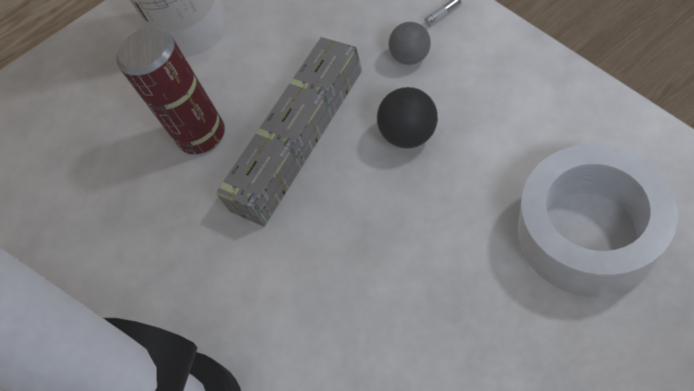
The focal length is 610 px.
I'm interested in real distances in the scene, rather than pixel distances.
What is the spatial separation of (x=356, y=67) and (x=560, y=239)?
0.277 meters

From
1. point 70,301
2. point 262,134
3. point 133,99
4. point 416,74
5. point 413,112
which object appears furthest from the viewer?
point 133,99

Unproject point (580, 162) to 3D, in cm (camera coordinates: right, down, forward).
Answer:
(18.9, -2.7, 49.5)

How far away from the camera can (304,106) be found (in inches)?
23.10

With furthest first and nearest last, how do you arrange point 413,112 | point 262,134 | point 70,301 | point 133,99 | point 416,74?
point 133,99 > point 416,74 > point 262,134 > point 413,112 > point 70,301

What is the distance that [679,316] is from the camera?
0.470 metres

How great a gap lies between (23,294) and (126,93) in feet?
1.584

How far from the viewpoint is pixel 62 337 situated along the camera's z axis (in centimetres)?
27.9

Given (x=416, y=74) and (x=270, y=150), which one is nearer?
(x=270, y=150)

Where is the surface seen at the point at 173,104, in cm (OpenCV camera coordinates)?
(-15.7, -8.3, 55.6)

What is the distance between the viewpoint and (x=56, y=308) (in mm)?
275

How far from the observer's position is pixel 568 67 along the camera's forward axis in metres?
0.600

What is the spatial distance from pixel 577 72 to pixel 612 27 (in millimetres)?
1141

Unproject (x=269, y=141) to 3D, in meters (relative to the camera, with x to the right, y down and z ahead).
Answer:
(-0.072, -0.050, 0.574)

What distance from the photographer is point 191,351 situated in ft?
1.366

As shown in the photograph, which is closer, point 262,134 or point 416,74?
point 262,134

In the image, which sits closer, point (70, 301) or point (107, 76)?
point (70, 301)

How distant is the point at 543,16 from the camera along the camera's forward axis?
5.407ft

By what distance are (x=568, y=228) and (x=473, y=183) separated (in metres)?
0.091

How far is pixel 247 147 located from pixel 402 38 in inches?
7.35

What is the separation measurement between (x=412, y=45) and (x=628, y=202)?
0.247 m

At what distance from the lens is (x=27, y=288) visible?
0.253 metres

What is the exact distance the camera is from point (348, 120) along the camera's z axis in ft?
2.026
